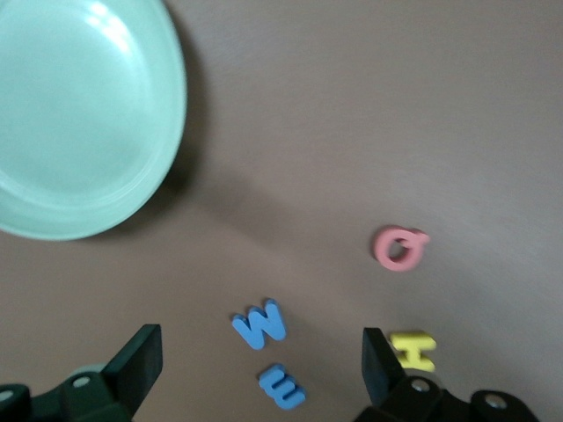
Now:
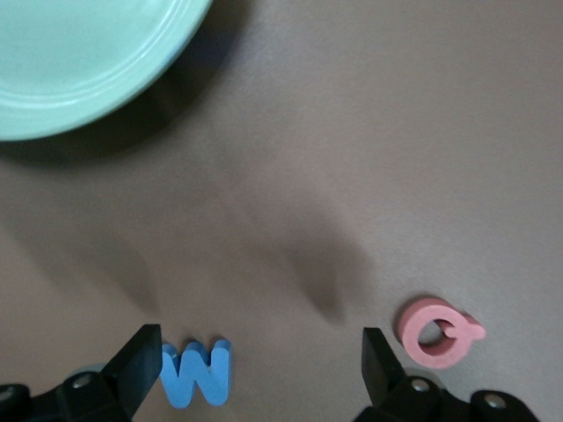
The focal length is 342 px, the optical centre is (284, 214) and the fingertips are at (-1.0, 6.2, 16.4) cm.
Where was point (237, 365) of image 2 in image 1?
[285, 312]
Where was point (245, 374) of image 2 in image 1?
[291, 315]
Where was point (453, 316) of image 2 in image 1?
[406, 235]
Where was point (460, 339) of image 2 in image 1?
[415, 247]
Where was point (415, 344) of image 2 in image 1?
[386, 258]
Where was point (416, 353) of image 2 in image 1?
[389, 264]
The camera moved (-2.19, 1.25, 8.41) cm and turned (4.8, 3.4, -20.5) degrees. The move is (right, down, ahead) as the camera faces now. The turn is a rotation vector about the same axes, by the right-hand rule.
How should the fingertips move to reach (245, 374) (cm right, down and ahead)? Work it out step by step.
Match in image 1: (291, 315)
Lens distortion: small
With the camera's turn undone = (291, 315) rotated by (-4.8, -3.4, 20.5) degrees = (229, 339)
Shift in y = 339 - 374 = -35 px
Pixels from centre = 339 - 214 = 125 px
Depth = (focal length * move down - pixels from centre * move ahead) / shift = (342 * 1.25 - 125 * 8.41) / (-35) = (427.5 - 1051.25) / (-35) = -623.75 / (-35) = 17.8 cm
Right of the camera = (x - centre x) * depth / focal length = (245 - 284) * 17.8 / 342 = -2.0 cm
Down from the camera = (y - centre y) * depth / focal length = (374 - 214) * 17.8 / 342 = 8.3 cm
Offset = (right, down, depth) - fingertips = (-2.0, 8.3, 17.8) - (-1.0, 6.2, 16.4) = (-1.0, 2.1, 1.4) cm
Between the fingers? no
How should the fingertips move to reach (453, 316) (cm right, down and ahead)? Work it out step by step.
Match in image 1: (406, 235)
Lens distortion: small
With the camera's turn undone = (406, 235) rotated by (-4.8, -3.4, 20.5) degrees = (366, 301)
Shift in x = 366 - 453 = -87 px
Pixels from centre = 366 - 284 = 82 px
Depth = (focal length * move right - pixels from centre * move ahead) / shift = (342 * (-2.19) - 82 * 8.41) / (-87) = (-748.98 - 689.62) / (-87) = -1438.6 / (-87) = 16.5 cm
Right of the camera = (x - centre x) * depth / focal length = (453 - 284) * 16.5 / 342 = 8.2 cm
Down from the camera = (y - centre y) * depth / focal length = (316 - 214) * 16.5 / 342 = 4.9 cm
Offset = (right, down, depth) - fingertips = (8.2, 4.9, 16.5) - (-1.0, 6.2, 16.4) = (9.2, -1.3, 0.1) cm
Between the fingers? no
